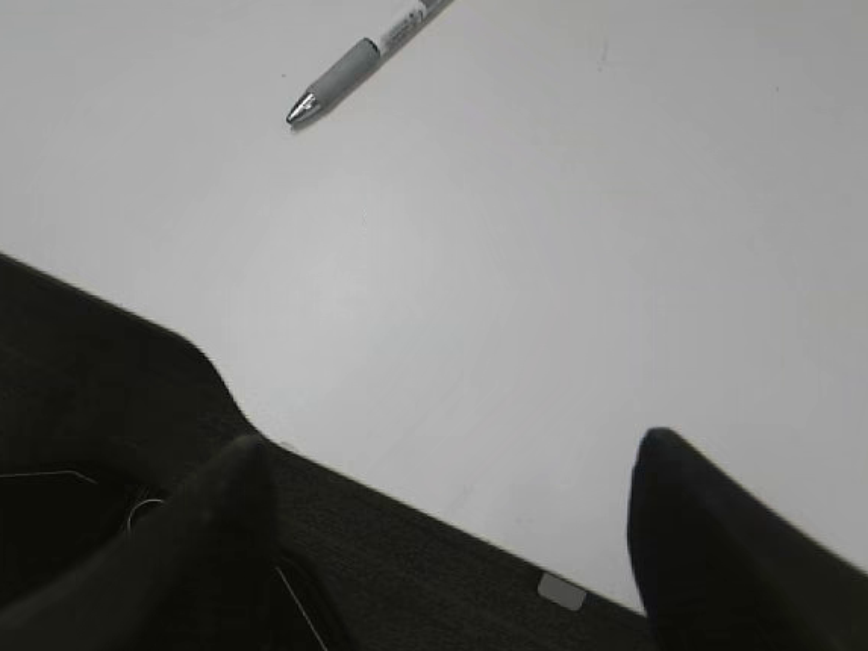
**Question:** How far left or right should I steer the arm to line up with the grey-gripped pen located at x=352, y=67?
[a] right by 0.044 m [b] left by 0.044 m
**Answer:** b

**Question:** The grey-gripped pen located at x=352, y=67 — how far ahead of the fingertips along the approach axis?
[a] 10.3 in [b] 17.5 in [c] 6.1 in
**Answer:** a

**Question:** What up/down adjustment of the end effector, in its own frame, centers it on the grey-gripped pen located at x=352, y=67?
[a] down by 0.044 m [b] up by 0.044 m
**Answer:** b

